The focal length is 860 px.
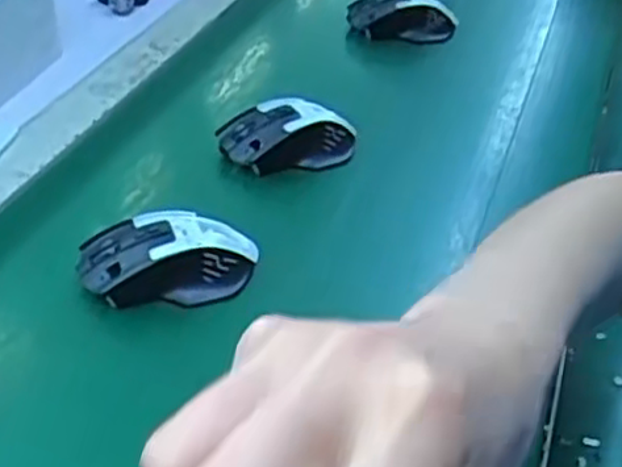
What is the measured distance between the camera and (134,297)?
534mm

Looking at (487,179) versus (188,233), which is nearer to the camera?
(188,233)

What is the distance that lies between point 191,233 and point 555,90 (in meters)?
0.404

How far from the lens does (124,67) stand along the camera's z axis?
2.705ft

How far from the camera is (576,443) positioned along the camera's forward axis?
1.529ft

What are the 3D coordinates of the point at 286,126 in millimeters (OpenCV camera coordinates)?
(-19, -81, 669)

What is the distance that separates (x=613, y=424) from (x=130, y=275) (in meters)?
0.296

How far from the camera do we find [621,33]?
845 millimetres

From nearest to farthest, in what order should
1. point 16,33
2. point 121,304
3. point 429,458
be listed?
point 429,458 < point 121,304 < point 16,33

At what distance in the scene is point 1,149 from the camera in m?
0.702

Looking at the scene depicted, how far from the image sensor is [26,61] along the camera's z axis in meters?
0.750

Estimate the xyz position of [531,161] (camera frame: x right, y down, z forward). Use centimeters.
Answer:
(20.6, -6.7, 81.1)

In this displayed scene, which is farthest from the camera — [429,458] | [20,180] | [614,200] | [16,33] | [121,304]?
[16,33]

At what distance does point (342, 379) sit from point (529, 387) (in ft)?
0.214

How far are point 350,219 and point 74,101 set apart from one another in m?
0.273

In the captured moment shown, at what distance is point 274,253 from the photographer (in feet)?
2.207

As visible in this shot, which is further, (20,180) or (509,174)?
(509,174)

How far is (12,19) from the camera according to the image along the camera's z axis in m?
0.742

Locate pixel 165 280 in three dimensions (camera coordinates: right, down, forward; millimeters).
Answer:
(-91, 30, 535)

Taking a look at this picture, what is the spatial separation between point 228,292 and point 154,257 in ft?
0.180

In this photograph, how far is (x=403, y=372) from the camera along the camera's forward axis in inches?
7.01

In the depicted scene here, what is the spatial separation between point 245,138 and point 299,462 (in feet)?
1.741

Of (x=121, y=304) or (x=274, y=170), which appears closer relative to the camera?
(x=121, y=304)
